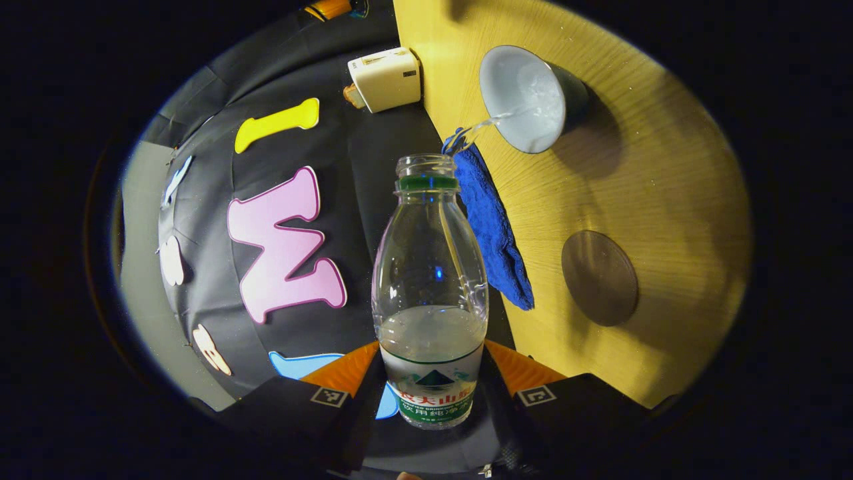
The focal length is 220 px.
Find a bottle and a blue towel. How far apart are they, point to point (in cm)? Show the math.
Bottle: at (430, 287), depth ~ 9.1 cm
Blue towel: at (487, 214), depth ~ 35.0 cm
Difference in the image plane ~ 12.2 cm
Depth difference = 35.0 - 9.1 = 25.9 cm
Distance = sqrt(difference in the image plane**2 + depth difference**2) = sqrt(12.2**2 + 25.9**2) = 28.6 cm
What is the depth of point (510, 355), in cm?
10.7
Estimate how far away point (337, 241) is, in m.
0.423
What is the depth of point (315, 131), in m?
0.437
